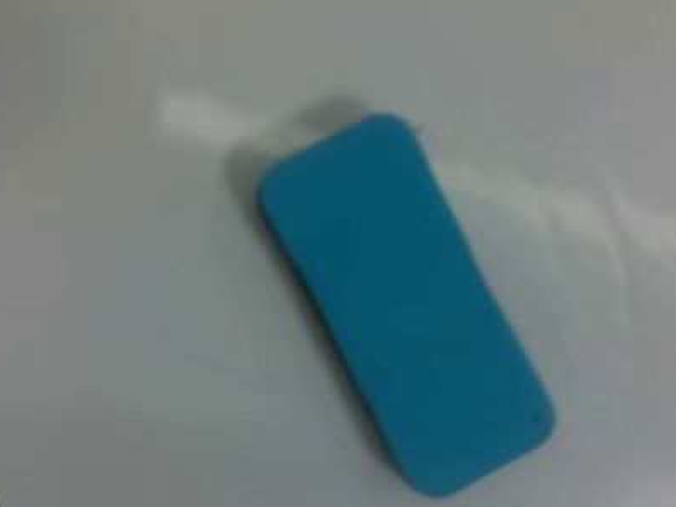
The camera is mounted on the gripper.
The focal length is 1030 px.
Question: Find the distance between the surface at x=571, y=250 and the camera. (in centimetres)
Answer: 32.0 centimetres

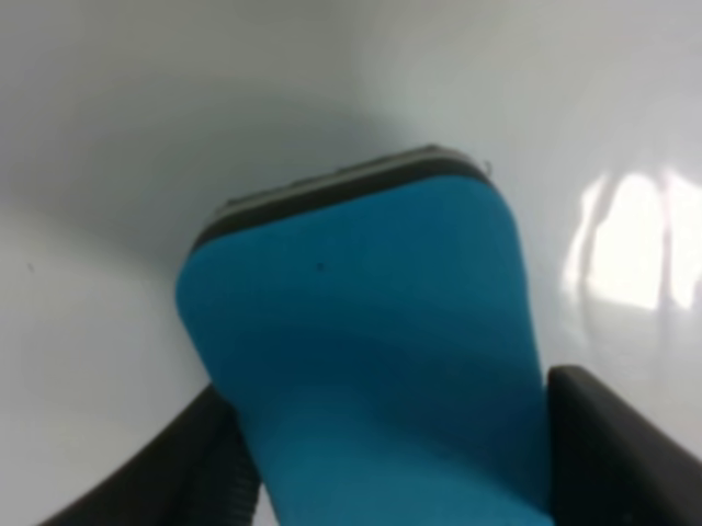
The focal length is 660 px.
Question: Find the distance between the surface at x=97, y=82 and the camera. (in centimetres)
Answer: 12.8 centimetres

